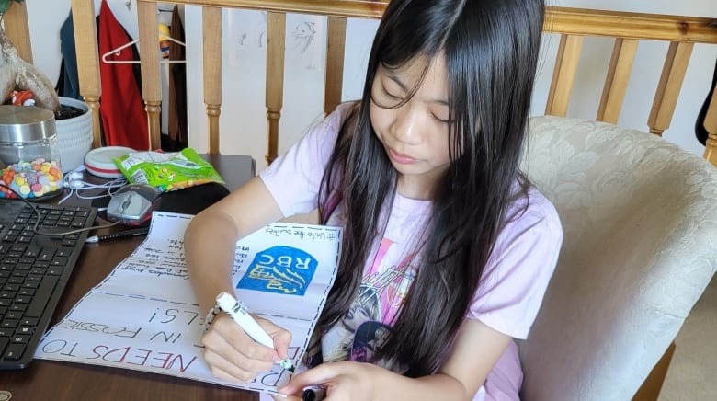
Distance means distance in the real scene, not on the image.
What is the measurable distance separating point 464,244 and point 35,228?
59 centimetres

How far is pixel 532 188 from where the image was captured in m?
0.81

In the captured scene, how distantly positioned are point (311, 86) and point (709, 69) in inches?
59.4

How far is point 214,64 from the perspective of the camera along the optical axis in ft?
4.01

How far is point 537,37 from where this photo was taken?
2.31 ft

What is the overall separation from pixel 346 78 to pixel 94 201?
153cm

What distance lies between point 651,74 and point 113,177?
1.92 m

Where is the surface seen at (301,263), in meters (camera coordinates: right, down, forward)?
(-0.08, 0.09, 0.80)

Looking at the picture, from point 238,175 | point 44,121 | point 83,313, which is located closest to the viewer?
point 83,313

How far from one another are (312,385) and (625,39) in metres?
1.05

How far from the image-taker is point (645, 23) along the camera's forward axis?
3.86ft

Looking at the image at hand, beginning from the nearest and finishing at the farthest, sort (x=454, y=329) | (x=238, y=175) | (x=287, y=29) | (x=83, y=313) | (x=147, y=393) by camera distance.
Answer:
(x=147, y=393) < (x=83, y=313) < (x=454, y=329) < (x=238, y=175) < (x=287, y=29)

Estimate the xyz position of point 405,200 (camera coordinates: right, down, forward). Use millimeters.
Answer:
(70, -1, 848)

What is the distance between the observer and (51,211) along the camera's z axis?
0.83 m

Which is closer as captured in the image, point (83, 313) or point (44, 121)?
point (83, 313)

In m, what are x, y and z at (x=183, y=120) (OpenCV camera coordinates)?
(-0.80, -0.37, 2.62)

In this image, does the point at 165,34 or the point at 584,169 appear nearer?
the point at 584,169

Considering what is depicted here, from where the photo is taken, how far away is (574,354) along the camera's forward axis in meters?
0.73

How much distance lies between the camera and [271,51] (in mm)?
1229

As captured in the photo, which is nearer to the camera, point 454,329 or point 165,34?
point 454,329

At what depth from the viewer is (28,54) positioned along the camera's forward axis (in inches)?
45.2

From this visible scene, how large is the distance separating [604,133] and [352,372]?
56 centimetres

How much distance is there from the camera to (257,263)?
0.80m
